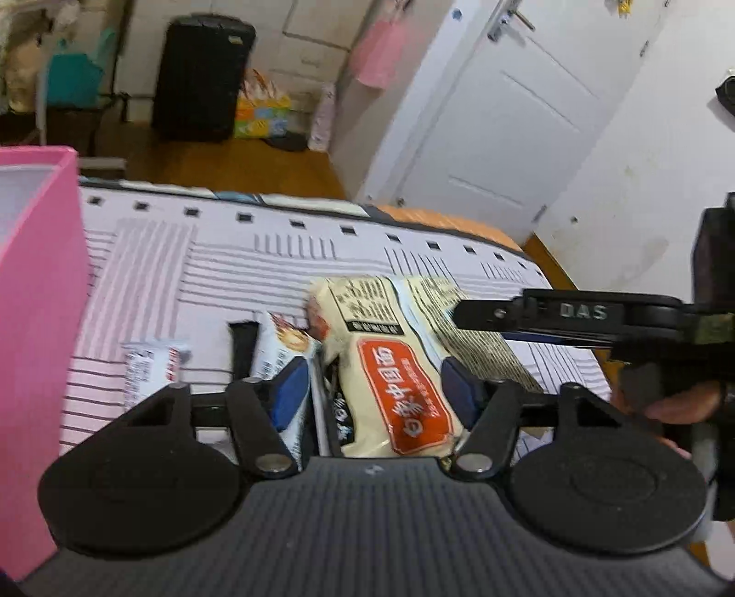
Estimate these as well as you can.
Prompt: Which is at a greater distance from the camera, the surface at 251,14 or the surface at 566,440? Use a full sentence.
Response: Comparing how far the surface at 251,14 and the surface at 566,440 are from the camera, the farther is the surface at 251,14.

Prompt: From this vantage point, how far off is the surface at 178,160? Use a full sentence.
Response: From the viewpoint of this photo, the surface at 178,160 is 1064 mm away.

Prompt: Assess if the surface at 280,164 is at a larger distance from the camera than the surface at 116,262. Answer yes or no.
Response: Yes.

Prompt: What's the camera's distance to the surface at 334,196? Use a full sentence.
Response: The camera's distance to the surface at 334,196 comes out to 1302 mm.

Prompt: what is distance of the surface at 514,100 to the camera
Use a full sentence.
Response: In camera coordinates, the surface at 514,100 has a depth of 1086 mm.

